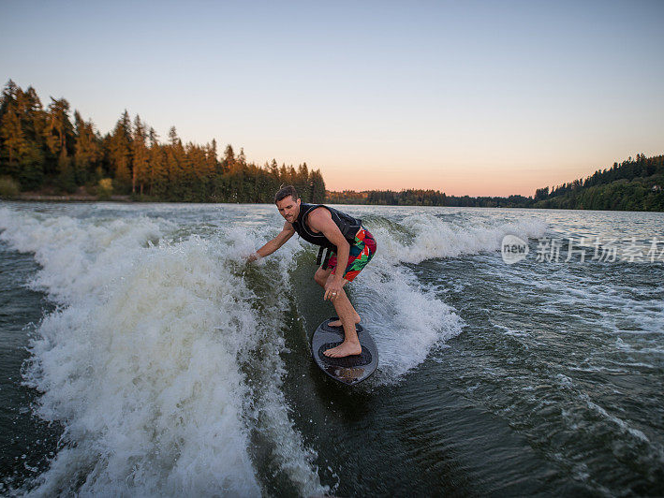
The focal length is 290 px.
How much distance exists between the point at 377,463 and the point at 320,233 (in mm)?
2382

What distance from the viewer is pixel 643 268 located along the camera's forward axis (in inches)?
327

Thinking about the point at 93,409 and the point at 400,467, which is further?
the point at 93,409

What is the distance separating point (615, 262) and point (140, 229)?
1551cm

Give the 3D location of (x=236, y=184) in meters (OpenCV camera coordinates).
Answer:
(-24.08, -16.12, 72.40)

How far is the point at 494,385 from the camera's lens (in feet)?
10.3

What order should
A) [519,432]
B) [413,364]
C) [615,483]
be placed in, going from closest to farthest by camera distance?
1. [615,483]
2. [519,432]
3. [413,364]

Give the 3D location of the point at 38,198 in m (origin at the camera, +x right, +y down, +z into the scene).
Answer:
(-45.07, -7.67, 44.41)

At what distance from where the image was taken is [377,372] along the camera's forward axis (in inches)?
140

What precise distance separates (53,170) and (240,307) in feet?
246

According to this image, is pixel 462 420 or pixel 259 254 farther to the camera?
pixel 259 254

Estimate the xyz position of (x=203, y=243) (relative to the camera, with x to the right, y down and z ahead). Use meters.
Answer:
(-2.26, -0.09, 5.06)

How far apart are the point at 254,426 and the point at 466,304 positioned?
4.52m

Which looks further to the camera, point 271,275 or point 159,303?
point 271,275

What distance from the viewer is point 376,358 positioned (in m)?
3.58

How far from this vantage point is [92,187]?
2198 inches

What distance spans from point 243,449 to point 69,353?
274 cm

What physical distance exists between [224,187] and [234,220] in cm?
5870

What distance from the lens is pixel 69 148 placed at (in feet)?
201

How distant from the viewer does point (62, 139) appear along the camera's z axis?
191ft

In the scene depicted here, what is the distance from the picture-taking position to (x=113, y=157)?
62.7m

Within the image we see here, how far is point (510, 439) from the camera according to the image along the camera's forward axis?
2.39 metres

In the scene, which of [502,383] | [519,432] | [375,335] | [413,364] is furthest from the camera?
[375,335]
